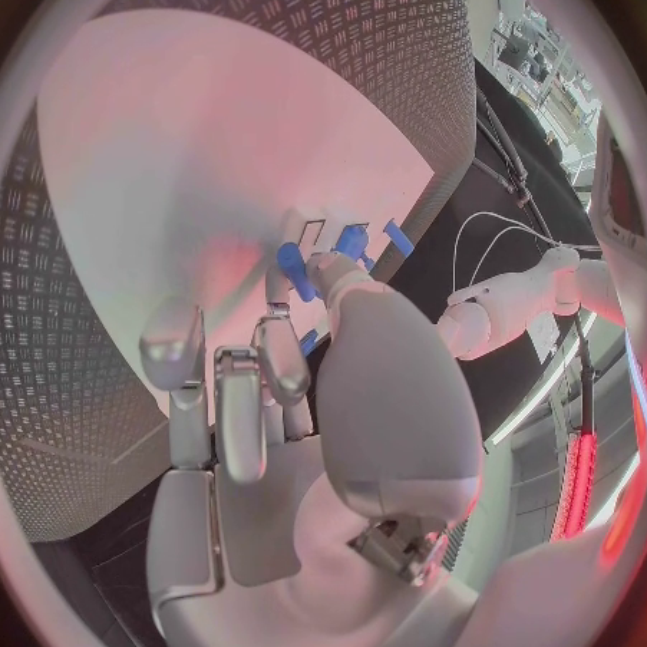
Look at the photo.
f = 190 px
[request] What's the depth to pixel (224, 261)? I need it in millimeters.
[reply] About 98 mm from the camera.
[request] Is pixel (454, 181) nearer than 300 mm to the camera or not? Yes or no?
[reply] No
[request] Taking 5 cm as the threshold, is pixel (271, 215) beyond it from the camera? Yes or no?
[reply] Yes
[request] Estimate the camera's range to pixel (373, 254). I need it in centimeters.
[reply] Its depth is about 29.7 cm.
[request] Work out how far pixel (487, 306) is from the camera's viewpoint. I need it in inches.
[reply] I'd say 11.7 in.
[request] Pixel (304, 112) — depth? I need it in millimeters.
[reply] 68 mm from the camera.
